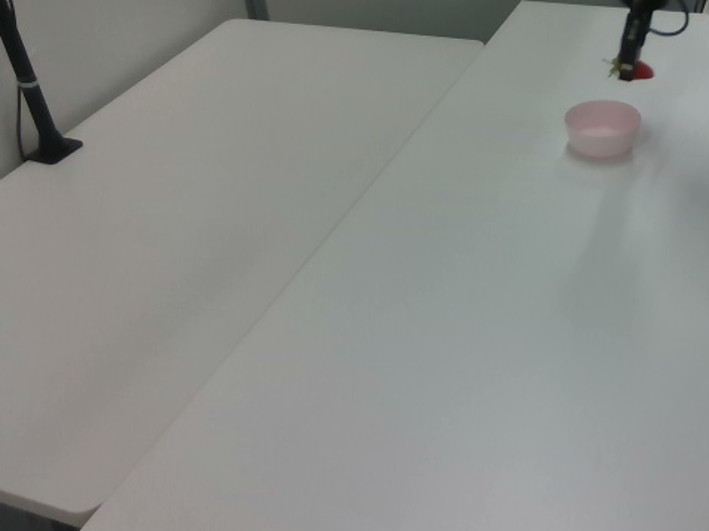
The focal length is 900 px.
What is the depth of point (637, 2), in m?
1.288
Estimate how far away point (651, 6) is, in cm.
128.9
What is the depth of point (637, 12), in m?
1.298
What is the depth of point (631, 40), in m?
1.299
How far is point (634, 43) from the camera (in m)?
1.301
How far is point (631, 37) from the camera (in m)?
1.297
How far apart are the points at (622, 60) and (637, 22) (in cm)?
6.0
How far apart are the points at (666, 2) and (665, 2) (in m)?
0.004
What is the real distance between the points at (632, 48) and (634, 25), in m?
0.032
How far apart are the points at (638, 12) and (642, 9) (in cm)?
0.8
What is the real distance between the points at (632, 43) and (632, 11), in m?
0.046
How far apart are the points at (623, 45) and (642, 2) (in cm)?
6.5
